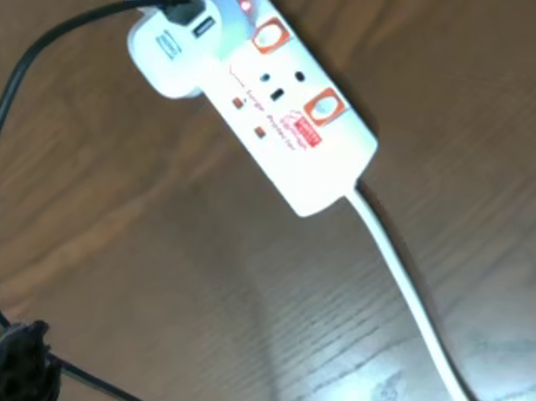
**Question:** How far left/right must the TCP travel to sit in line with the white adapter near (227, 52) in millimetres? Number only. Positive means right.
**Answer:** -39

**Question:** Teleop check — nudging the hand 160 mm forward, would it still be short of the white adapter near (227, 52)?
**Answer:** Yes

